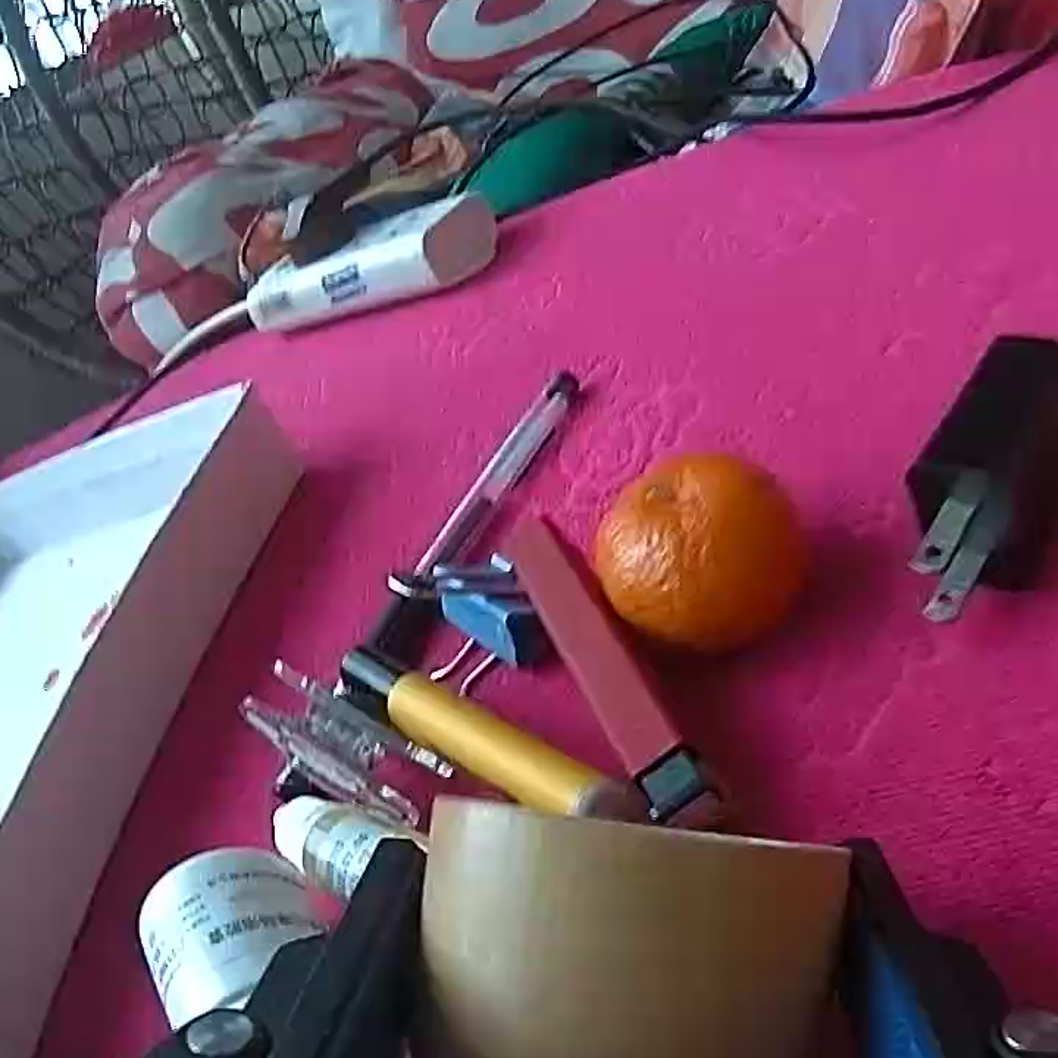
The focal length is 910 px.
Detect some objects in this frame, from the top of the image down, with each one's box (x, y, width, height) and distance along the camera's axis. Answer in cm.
- red patterned pillow: [97, 60, 334, 309]; 47.0 cm
- white bottle: [245, 192, 252, 139]; 34.6 cm
- clear pen: [411, 370, 169, 207]; 24.8 cm
- orange fruit: [592, 454, 215, 200]; 16.1 cm
- yellow marker: [342, 649, 305, 171]; 14.8 cm
- white bottle: [273, 796, 147, 105]; 16.1 cm
- white bottle: [138, 849, 188, 180]; 13.8 cm

